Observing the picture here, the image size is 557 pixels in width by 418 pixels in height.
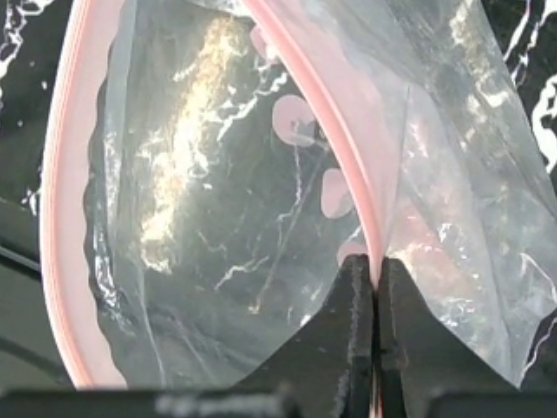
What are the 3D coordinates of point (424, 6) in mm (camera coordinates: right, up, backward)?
(67, 94, -305)

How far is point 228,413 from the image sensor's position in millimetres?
35

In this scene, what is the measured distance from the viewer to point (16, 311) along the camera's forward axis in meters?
0.481

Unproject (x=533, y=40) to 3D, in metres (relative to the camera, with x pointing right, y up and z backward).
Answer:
(0.150, 0.100, -0.382)

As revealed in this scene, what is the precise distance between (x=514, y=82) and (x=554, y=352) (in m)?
0.172

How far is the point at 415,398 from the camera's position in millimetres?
74

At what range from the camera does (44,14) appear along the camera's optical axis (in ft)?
1.456

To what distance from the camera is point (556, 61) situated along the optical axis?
38.2 cm

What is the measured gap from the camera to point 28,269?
47.8 cm

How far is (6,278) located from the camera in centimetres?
48.0

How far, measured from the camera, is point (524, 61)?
0.386 metres

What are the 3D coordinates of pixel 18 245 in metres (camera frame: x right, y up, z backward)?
(-0.169, -0.023, -0.477)

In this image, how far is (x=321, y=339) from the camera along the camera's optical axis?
0.320ft
